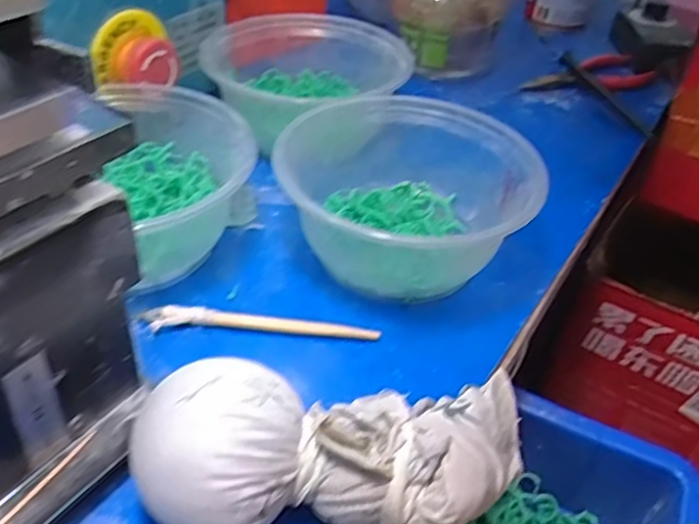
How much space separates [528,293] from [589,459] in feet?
0.34

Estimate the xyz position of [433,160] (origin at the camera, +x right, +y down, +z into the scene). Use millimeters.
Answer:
(50, -61, 395)

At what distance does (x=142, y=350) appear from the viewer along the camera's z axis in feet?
1.00

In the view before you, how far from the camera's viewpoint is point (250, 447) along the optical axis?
21.7 cm

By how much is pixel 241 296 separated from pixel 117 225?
0.424 feet

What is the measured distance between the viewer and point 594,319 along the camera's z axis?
0.55 metres

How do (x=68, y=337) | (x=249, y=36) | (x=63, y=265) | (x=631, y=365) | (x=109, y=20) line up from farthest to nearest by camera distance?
(x=631, y=365) > (x=249, y=36) > (x=109, y=20) > (x=68, y=337) > (x=63, y=265)

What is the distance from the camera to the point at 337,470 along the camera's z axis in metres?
0.23

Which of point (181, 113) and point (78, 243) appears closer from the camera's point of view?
point (78, 243)

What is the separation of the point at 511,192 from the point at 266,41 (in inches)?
9.26

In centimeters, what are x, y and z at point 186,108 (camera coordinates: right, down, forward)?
(-9.3, -8.8, 37.5)

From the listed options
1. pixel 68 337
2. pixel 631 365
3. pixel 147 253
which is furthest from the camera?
pixel 631 365

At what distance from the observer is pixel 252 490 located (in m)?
0.22

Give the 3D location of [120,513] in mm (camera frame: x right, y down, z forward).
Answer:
(-85, 93, 244)

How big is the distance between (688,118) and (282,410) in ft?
1.52

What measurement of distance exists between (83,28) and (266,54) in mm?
154

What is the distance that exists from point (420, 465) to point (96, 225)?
0.13 meters

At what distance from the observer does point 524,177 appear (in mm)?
345

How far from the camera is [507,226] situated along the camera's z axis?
0.979 ft

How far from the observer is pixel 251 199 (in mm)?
396

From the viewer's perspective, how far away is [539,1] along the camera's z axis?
64.3 cm

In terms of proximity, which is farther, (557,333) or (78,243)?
(557,333)

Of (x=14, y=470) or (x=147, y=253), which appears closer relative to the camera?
(x=14, y=470)
